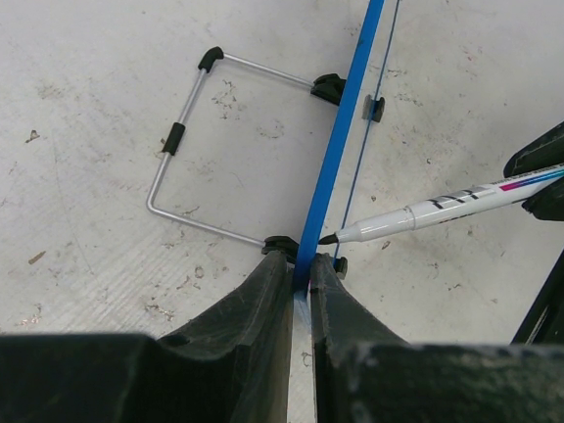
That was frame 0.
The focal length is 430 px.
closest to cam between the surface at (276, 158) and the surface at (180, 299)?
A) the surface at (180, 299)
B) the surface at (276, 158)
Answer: A)
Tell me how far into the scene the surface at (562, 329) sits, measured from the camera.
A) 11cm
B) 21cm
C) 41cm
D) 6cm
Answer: C)
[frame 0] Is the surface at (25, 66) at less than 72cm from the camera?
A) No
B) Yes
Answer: B)
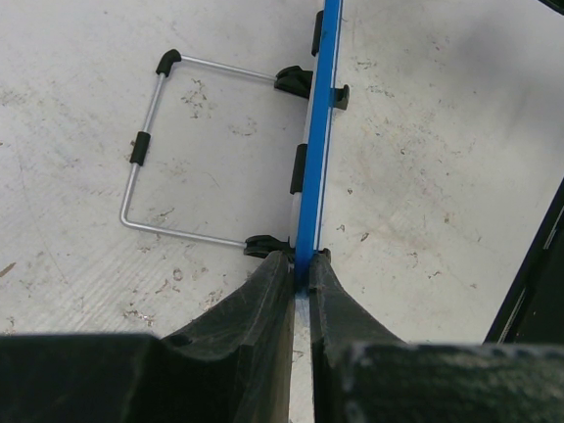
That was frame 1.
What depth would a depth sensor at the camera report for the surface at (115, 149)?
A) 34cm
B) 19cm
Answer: A)
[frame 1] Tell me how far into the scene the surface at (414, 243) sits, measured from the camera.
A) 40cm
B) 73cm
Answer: A)
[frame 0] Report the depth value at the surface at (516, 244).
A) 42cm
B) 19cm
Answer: A)
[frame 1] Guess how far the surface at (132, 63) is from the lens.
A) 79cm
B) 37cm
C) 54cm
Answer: B)
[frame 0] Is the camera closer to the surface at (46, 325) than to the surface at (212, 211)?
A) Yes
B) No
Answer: A)
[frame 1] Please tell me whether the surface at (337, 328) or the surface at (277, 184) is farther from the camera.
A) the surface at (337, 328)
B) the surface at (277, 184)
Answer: B)
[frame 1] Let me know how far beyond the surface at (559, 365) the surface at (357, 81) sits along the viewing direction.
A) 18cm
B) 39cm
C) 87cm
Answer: B)
